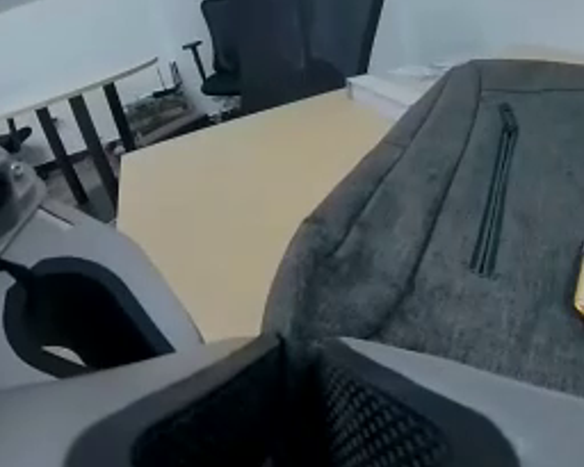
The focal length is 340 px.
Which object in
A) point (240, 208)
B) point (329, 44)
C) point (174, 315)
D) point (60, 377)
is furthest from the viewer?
point (329, 44)

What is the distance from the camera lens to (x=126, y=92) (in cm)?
225.4

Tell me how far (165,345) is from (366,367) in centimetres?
8.7

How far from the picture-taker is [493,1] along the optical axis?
0.760m

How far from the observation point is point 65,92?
1179 mm

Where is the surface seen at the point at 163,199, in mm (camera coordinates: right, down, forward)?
(-153, -38, 395)

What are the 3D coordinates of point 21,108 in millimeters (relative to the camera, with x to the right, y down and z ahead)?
(-1133, -474, 1155)

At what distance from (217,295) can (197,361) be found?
179 millimetres

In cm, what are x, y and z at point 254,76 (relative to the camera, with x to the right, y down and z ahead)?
(-12.6, -50.9, 103.5)

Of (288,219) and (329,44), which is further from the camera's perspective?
(329,44)

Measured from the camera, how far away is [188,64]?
2313mm

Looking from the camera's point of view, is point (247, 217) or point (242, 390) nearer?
point (242, 390)

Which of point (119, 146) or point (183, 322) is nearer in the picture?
point (183, 322)

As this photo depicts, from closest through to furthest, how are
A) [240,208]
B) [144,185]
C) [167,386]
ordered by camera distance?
1. [167,386]
2. [240,208]
3. [144,185]

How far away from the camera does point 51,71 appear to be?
195.7 centimetres

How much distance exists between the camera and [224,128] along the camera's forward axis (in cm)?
52.6

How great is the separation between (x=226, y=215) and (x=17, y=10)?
2.627 meters

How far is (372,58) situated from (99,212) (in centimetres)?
163.0

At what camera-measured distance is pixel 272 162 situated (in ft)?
1.365

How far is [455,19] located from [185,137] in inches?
38.43

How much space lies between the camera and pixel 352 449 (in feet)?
0.304

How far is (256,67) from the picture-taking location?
101.3cm

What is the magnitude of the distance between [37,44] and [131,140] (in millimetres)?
1061
